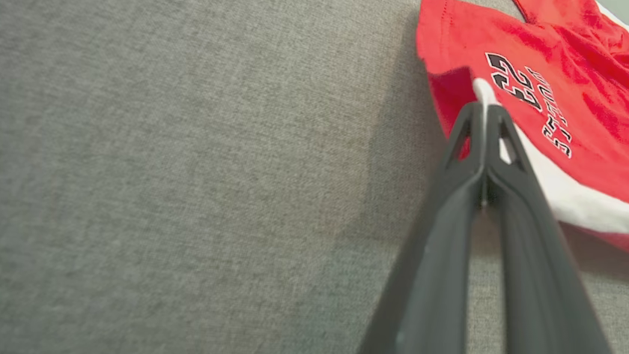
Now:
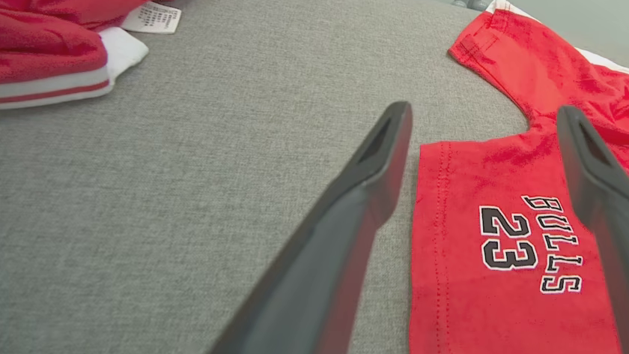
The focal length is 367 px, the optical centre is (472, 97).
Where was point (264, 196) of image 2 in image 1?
[253, 15]
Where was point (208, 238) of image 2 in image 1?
[178, 35]
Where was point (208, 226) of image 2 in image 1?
[180, 23]
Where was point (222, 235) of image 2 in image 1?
[196, 38]
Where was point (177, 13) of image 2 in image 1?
out of view
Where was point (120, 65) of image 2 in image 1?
out of view
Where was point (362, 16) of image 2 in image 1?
out of view
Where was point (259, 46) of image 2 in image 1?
out of view
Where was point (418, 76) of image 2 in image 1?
out of view
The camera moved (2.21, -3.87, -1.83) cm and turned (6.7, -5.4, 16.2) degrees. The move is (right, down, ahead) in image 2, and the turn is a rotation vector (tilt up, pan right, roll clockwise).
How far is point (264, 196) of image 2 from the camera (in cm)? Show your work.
Match in image 1: (253, 15)
Lens distortion: small
Corrected for the turn = (253, 15) rotated by (-6.7, 5.4, -16.2) degrees = (292, 117)
Disparity in y = 117 - 196 = -79 px
Pixels from centre = 117 - 97 = 20 px
Depth = (focal length * move down - pixels from centre * move ahead) / disparity = (367 * (-3.87) - 20 * (-1.83)) / (-79) = (-1420.29 - (-36.6)) / (-79) = -1383.69 / (-79) = 17.5 cm
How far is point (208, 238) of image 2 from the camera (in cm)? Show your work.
Match in image 1: (178, 35)
Lens distortion: too large to triangulate
Estimated depth ≈ 15.2 cm
